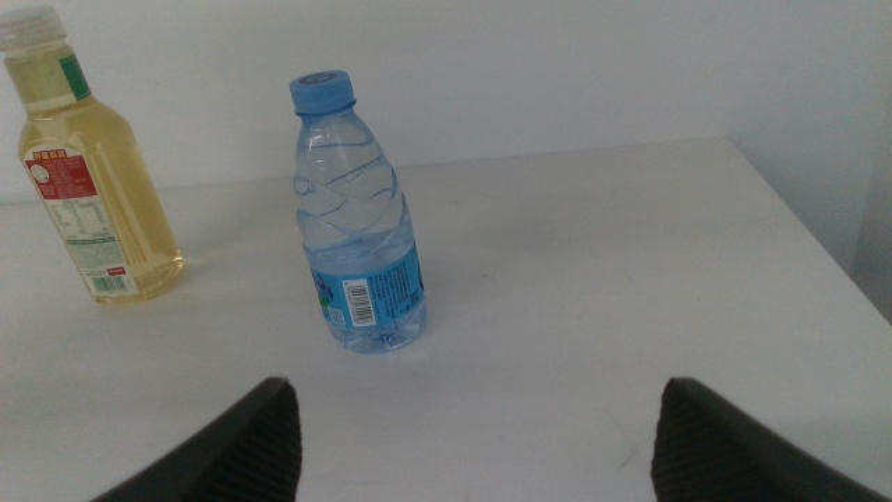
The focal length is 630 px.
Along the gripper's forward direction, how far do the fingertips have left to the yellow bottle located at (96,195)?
0.317 m
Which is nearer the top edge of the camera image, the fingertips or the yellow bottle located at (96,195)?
the yellow bottle located at (96,195)
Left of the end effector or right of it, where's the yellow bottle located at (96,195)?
left
